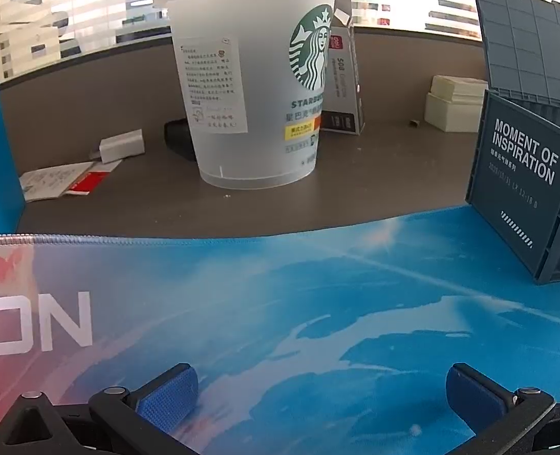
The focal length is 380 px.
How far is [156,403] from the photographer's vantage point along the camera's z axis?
10.7 cm

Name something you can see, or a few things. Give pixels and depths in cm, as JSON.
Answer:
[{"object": "printed desk mat", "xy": [323, 290], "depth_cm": 20.4}, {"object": "grey desk", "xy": [373, 188], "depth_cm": 32.7}]

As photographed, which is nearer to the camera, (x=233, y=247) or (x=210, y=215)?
(x=233, y=247)

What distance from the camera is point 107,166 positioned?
41.4cm

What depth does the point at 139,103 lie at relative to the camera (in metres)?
0.438

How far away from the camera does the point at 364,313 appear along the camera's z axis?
0.188 metres

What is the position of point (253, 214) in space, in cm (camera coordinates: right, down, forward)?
(-2.0, -1.0, 29.2)

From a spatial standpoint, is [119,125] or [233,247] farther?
[119,125]

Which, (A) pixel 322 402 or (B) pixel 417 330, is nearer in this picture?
(A) pixel 322 402

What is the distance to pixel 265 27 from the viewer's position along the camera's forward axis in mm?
249

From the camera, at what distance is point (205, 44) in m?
0.260

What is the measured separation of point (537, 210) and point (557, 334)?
0.079 m

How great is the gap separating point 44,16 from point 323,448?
1.759ft

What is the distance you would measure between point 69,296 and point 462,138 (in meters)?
0.476

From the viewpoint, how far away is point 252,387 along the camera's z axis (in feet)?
0.499

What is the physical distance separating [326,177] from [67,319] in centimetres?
25.1

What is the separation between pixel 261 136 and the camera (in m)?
0.303

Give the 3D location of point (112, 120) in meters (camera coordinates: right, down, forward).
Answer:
(-0.214, -0.140, 0.439)
